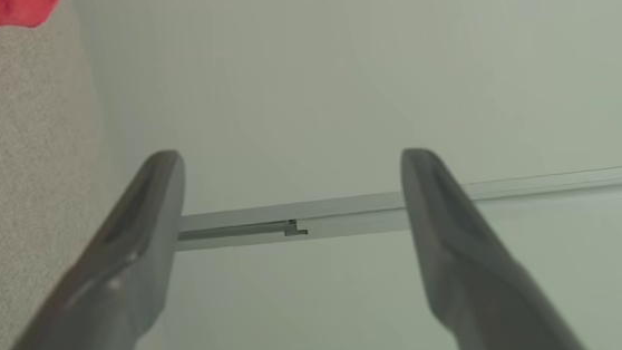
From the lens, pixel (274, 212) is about 0.77m away.
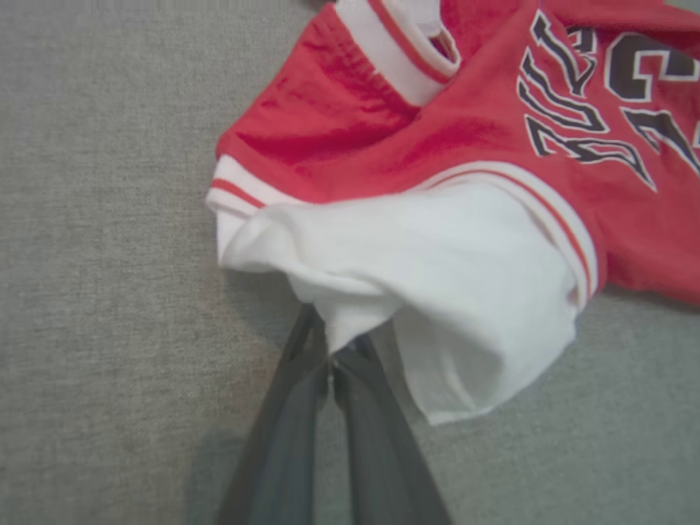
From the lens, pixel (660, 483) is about 0.13m away.
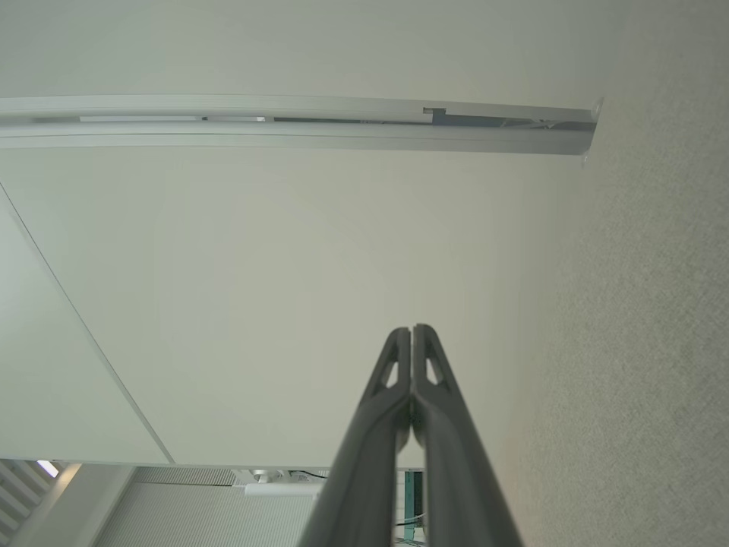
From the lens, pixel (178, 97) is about 0.55m away.
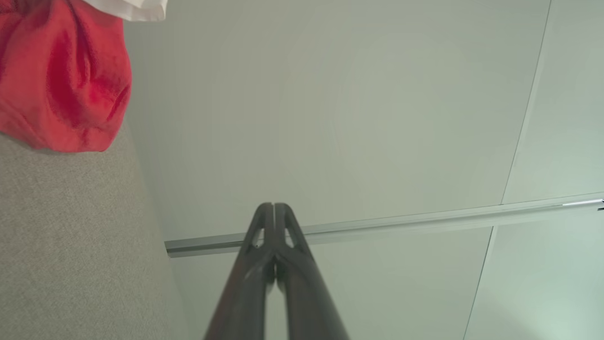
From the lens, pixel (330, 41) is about 0.56m away.
